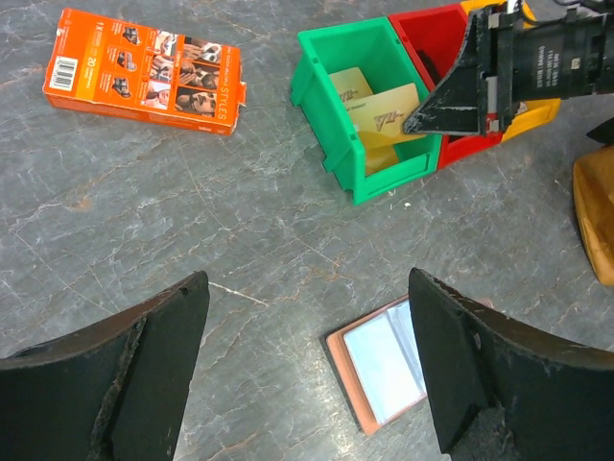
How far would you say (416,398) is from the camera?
392 millimetres

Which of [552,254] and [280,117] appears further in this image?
[552,254]

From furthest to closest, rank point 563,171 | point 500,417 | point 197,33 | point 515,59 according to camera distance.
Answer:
point 563,171 > point 197,33 > point 515,59 > point 500,417

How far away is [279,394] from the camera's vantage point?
361 mm

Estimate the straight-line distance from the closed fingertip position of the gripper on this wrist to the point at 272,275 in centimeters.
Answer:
24.5

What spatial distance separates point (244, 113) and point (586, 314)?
52.0 centimetres

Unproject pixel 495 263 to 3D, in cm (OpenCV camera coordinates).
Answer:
(23.5, 4.1, 48.1)

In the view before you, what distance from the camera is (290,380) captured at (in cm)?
36.7

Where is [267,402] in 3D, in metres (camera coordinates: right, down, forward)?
(-0.043, 0.163, 0.356)

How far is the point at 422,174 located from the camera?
0.443m

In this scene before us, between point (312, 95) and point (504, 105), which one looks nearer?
point (504, 105)

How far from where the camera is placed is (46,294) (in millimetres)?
325

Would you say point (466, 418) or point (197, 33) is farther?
point (197, 33)

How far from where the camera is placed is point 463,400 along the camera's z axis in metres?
0.095

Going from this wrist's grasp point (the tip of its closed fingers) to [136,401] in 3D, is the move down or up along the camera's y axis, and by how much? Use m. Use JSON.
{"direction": "down", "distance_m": 0.020}

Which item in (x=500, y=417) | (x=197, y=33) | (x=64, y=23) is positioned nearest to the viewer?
(x=500, y=417)

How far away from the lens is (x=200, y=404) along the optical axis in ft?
1.109

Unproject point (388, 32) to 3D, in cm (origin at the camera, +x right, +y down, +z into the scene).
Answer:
(8.5, -22.5, 42.2)

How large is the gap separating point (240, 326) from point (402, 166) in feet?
0.796

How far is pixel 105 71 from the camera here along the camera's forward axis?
367 mm

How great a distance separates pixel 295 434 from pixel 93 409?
0.328 meters

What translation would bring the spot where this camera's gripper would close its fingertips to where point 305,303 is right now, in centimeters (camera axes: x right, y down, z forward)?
(-0.6, 5.5, 24.3)

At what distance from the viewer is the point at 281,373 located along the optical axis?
1.203ft

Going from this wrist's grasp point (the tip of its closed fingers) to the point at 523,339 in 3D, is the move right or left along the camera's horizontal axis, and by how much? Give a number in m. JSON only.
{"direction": "right", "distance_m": 0.047}

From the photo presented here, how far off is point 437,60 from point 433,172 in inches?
6.53

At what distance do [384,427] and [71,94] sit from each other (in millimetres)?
449

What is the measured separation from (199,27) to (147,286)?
30.7cm
